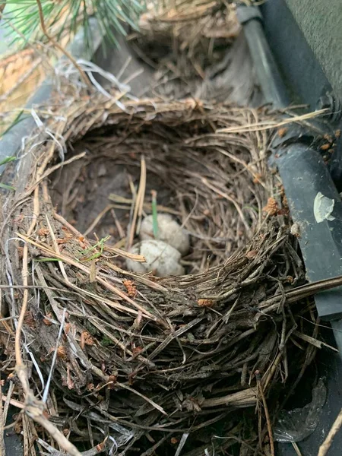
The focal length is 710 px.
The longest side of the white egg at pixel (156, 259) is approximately 1 inch.
